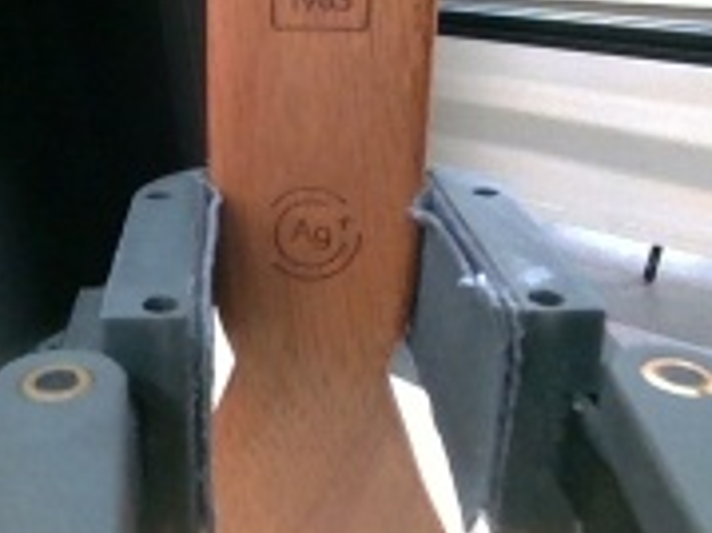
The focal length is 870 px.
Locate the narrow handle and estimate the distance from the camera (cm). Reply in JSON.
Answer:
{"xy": [320, 13], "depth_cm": 8.5}

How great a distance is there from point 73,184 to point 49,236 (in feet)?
0.34

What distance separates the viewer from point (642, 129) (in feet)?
4.99

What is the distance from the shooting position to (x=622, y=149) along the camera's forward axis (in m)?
1.56

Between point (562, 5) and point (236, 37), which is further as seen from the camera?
point (562, 5)

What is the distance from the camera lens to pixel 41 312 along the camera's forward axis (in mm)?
1565

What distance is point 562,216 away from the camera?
1.69 m

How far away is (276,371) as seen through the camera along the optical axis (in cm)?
9.6

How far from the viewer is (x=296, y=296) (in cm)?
9.5

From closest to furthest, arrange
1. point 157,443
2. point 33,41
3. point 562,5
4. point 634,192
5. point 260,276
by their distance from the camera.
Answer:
point 157,443 < point 260,276 < point 562,5 < point 33,41 < point 634,192

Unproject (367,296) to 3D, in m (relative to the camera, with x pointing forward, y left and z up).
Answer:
(0.096, -0.001, -0.003)

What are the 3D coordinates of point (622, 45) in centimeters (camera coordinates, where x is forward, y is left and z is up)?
(107.4, -31.7, 26.8)

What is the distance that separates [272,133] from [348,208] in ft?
0.04

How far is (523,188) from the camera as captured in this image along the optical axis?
1713 millimetres

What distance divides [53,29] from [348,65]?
58.84 inches

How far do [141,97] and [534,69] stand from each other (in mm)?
734

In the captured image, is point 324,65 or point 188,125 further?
point 188,125

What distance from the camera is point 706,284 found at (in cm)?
188.1
